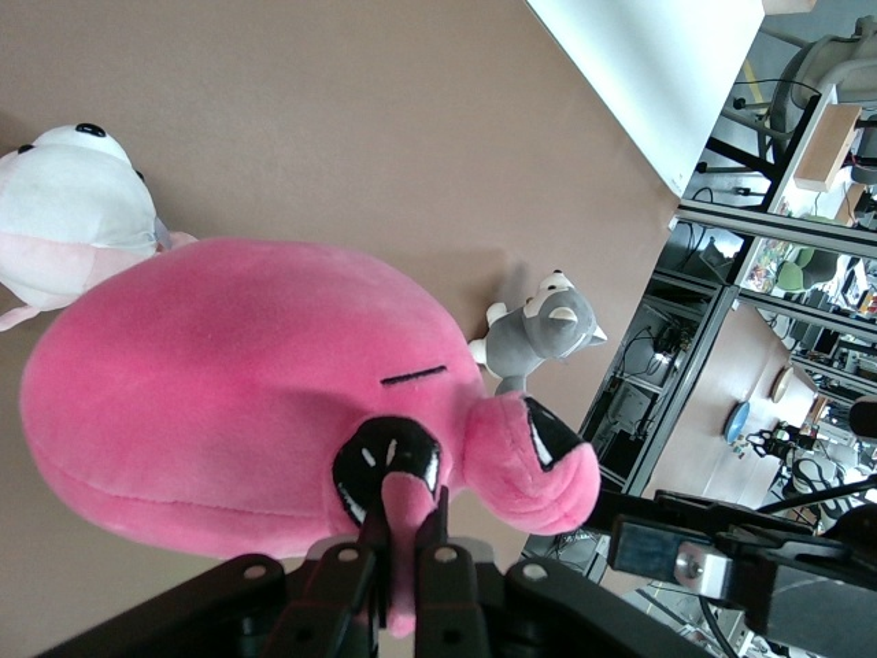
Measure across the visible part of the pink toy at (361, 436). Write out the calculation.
Actual size ≈ 18.9 cm
Edge pixels: (51, 326), (586, 517)
Size in the image = sqrt((586 - 51)^2 + (517 - 326)^2) = 568 px
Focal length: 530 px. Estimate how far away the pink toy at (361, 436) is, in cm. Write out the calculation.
Depth = focal length * actual size / size in the image = 530 * 18.9 / 568 = 17.6 cm
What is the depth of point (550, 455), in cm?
17.5
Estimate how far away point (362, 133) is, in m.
0.608
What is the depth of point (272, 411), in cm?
17.4
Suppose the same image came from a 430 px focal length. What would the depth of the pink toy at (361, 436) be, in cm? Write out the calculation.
Depth = focal length * actual size / size in the image = 430 * 18.9 / 568 = 14.3 cm
